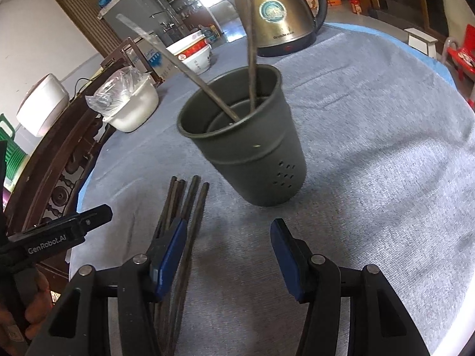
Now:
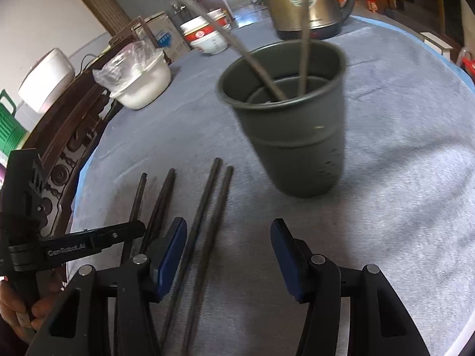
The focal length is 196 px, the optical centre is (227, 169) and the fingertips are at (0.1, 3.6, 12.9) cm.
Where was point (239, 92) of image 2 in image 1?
[198, 122]
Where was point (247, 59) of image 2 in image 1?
[205, 90]
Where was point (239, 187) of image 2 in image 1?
[214, 200]
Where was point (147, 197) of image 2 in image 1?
[140, 212]
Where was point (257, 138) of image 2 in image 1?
[215, 160]
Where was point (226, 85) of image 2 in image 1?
[185, 118]
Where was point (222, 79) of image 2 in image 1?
[181, 112]
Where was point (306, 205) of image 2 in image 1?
[268, 214]
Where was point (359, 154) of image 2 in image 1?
[322, 162]
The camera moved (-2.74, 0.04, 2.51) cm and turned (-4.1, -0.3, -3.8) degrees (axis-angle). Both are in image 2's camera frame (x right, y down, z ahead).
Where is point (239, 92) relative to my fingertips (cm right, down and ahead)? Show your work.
In image 1: (198, 122)
Lens distortion: small
Corrected for the turn = (198, 122) rotated by (4.1, 0.3, 3.8) degrees = (202, 105)
Parallax in x = 202 - 239 = -37 px
Pixels from centre = 202 - 227 = -25 px
Depth = (focal length * move right - pixels from centre * move ahead) / parallax = (196 * (-2.74) - (-25) * 2.51) / (-37) = (-537.04 - (-62.75)) / (-37) = -474.29 / (-37) = 12.8 cm
Right of the camera ~ 0.8 cm
Down from the camera ~ -5.4 cm
From the fingertips = (right, down, depth) - fingertips = (0.8, -5.4, 12.8) - (0.1, 3.6, 12.9) = (0.7, -9.0, -0.1) cm
Between the fingers? no
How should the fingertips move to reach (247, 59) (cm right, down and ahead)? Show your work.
In image 1: (205, 90)
Lens distortion: too large to triangulate
Depth ~ 12.2 cm
Right of the camera ~ 1.4 cm
Down from the camera ~ -7.8 cm
From the fingertips = (right, down, depth) - fingertips = (1.4, -7.8, 12.2) - (0.1, 3.6, 12.9) = (1.3, -11.4, -0.7) cm
Between the fingers? no
